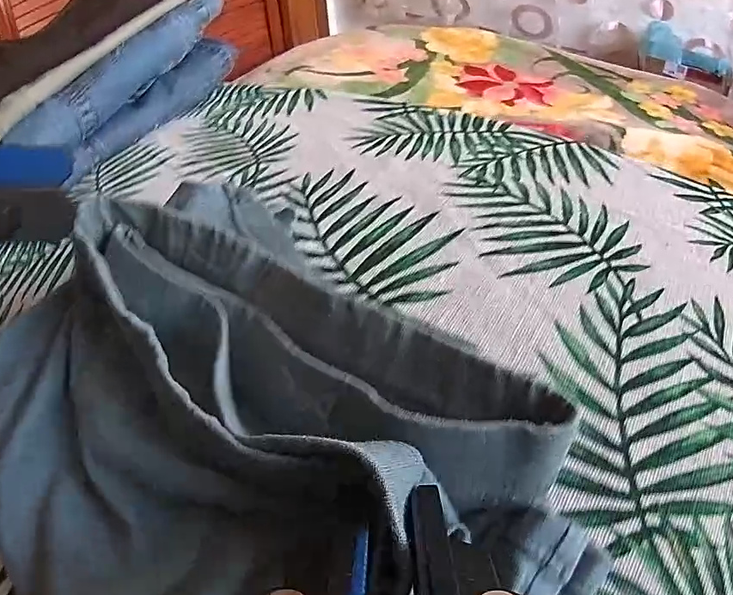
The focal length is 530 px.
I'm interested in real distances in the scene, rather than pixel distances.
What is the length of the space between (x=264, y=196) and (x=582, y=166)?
186 mm

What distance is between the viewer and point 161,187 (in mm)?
330

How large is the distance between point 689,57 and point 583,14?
408 millimetres

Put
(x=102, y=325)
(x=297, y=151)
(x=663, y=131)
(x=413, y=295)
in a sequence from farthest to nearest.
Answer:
(x=663, y=131), (x=297, y=151), (x=413, y=295), (x=102, y=325)

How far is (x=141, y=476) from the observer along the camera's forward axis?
14.8 centimetres

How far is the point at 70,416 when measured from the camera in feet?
0.55

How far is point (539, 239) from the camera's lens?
0.834 feet

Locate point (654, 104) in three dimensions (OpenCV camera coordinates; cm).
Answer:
(58.2, -42.3, 97.8)

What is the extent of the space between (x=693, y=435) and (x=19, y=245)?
38.2 cm

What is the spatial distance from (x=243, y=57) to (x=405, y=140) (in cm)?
102.2

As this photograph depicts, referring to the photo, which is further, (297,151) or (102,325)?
(297,151)

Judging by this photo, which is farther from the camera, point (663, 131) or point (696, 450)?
point (663, 131)

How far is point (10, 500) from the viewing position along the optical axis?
148mm

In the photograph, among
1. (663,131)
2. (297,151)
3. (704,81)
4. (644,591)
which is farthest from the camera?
(704,81)

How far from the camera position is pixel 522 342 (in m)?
0.21

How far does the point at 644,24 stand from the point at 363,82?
1273mm

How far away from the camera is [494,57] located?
1122 mm

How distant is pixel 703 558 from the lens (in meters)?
0.13

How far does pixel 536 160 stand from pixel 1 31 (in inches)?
34.42

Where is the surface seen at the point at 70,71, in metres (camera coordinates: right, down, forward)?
(-0.212, -0.173, 0.336)

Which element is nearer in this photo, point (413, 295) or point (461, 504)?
point (461, 504)

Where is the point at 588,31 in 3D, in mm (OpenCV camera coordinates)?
(778, -996, 1713)

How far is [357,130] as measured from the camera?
35.7cm
